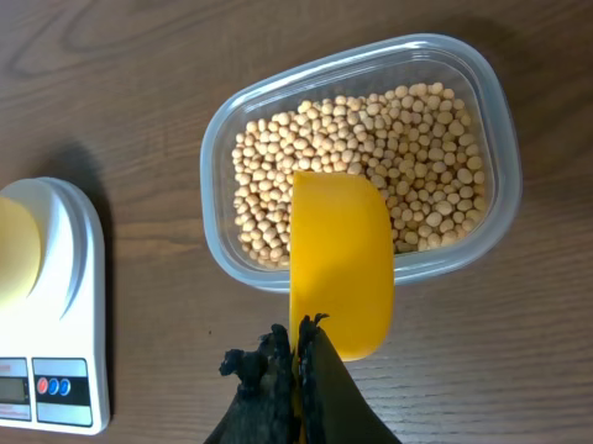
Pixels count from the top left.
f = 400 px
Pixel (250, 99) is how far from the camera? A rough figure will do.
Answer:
23 centimetres
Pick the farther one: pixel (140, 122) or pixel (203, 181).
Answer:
pixel (140, 122)
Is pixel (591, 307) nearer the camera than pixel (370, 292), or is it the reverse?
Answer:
pixel (370, 292)
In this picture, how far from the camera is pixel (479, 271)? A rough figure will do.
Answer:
24 centimetres
